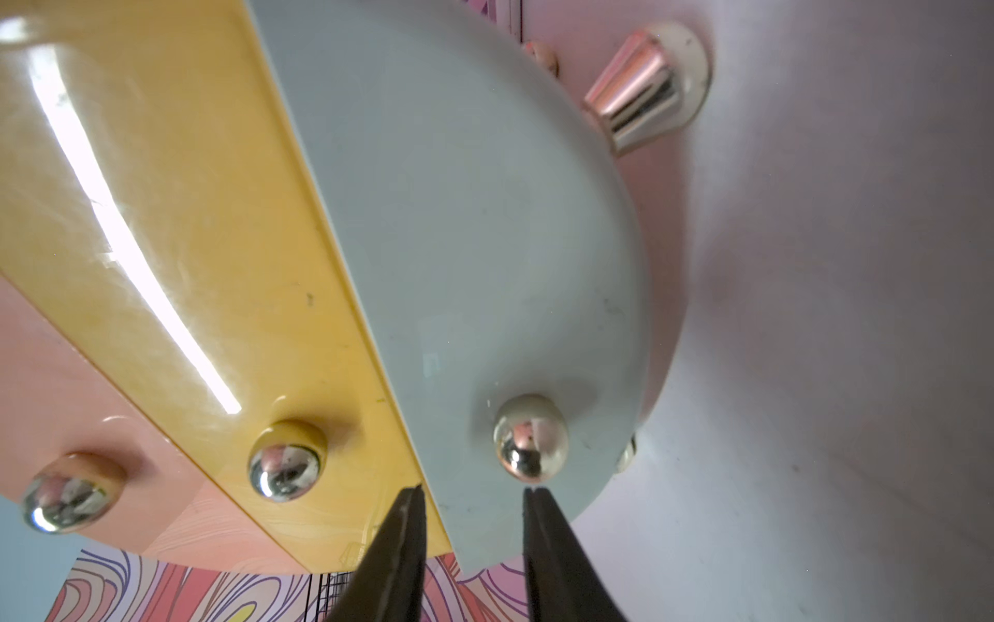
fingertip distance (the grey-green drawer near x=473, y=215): 7.3 cm
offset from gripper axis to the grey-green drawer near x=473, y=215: left 0.2 cm; up 7.2 cm
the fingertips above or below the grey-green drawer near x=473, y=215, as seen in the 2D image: below
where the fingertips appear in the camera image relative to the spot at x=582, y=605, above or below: above
